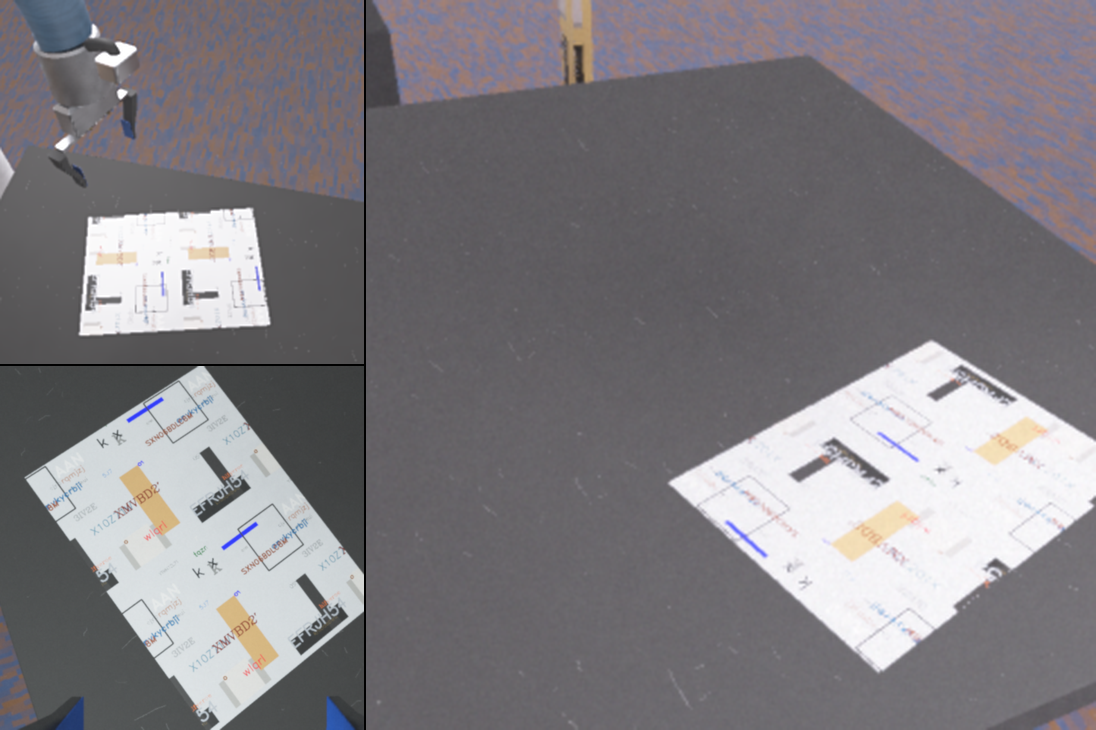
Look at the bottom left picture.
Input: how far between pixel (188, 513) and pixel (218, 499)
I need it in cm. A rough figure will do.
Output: Approx. 3 cm.
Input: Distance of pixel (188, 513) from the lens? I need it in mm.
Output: Approx. 387 mm.
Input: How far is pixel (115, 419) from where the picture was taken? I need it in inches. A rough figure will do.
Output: Approx. 16 in.
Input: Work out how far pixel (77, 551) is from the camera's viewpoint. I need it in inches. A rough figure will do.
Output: Approx. 15 in.
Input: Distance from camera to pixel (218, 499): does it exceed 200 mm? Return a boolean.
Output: True
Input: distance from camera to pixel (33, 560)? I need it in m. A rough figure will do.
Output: Approx. 0.38 m.
